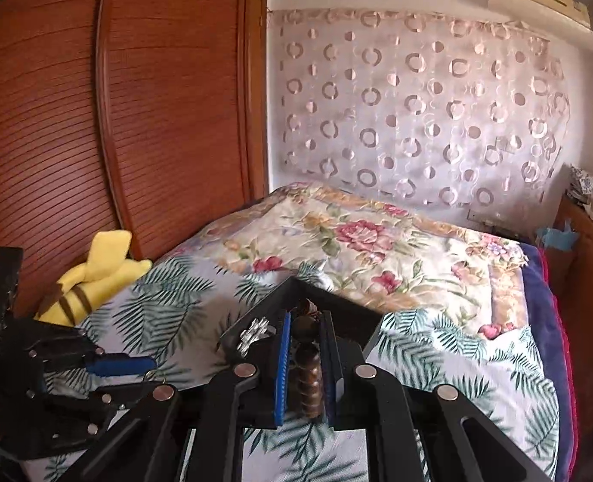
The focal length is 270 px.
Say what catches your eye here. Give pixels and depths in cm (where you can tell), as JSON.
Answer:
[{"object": "box", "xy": [349, 315], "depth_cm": 28.8}, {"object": "bracelet", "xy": [308, 372]}]

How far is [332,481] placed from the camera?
16.0 centimetres

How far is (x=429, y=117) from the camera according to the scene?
5.083 ft

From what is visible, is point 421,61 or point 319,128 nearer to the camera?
point 421,61

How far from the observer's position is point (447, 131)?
1525 mm

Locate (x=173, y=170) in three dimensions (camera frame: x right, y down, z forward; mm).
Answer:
(-491, -285, 955)

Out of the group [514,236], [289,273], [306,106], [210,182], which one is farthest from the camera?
[306,106]

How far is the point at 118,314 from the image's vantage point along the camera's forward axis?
33.9cm

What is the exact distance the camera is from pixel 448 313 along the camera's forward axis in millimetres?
679

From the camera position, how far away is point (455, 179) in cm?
164.4

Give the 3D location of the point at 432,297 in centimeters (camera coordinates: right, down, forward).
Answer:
(43.1, 17.6, 74.7)

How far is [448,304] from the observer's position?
71.5 centimetres

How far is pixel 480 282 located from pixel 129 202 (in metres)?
1.31

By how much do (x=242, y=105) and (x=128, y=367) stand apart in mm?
1270

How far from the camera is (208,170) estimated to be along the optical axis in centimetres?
112.7

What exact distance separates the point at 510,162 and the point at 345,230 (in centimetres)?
139.5

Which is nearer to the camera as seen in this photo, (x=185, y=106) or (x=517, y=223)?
(x=185, y=106)

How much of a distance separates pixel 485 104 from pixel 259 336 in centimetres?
195.0
